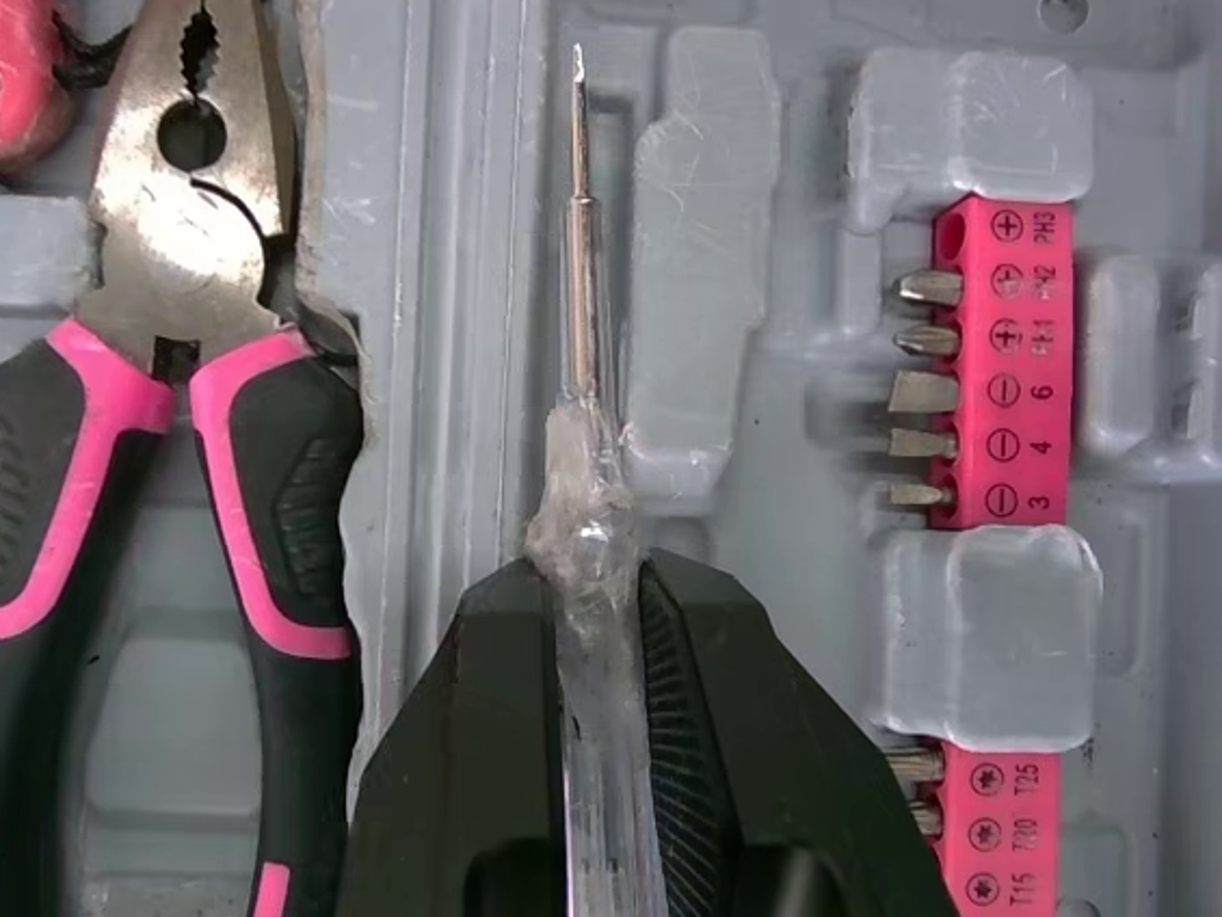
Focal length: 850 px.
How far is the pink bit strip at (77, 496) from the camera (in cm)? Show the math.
Actual size ~ 3.6 cm
Edge pixels: (47, 615), (115, 354)
Size in pixels = sqrt((115 - 47)**2 + (615 - 354)**2) = 270 px
Depth = focal length * actual size / size in pixels = 850 * 3.6 / 270 = 11.3 cm
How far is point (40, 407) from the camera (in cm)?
11.2
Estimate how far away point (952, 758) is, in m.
0.117
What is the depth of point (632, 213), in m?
0.119
